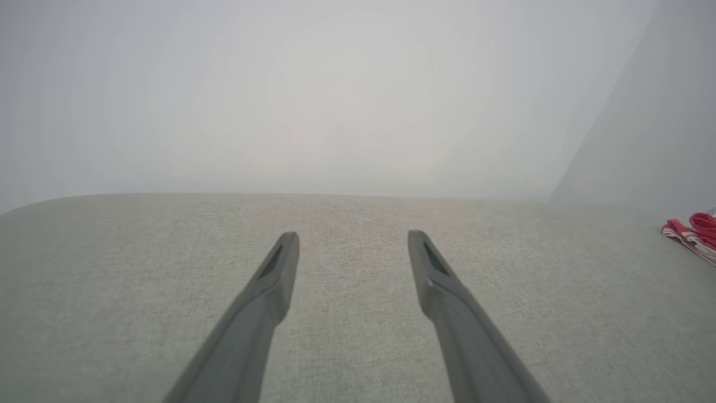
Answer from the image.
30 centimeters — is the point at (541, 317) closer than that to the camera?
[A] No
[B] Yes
B
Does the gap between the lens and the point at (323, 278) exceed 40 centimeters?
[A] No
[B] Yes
A
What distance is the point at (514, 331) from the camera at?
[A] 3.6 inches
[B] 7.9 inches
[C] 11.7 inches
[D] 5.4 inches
B
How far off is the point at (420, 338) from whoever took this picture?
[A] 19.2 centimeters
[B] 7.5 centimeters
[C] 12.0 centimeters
A
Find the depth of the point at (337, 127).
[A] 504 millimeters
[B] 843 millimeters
A
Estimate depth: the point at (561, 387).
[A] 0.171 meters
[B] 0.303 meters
A
